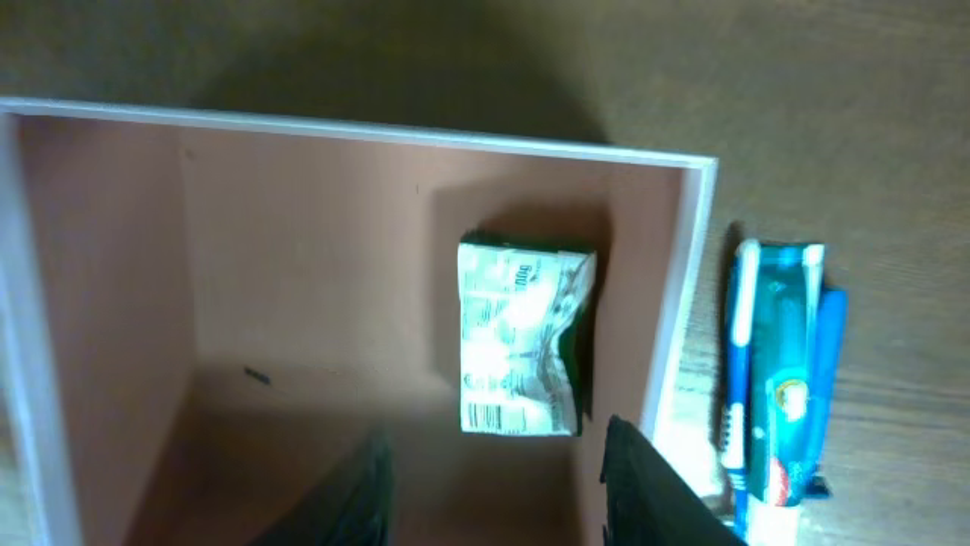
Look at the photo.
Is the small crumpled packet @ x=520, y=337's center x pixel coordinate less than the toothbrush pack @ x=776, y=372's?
Yes
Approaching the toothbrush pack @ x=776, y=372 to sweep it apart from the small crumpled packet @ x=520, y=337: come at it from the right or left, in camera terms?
Left
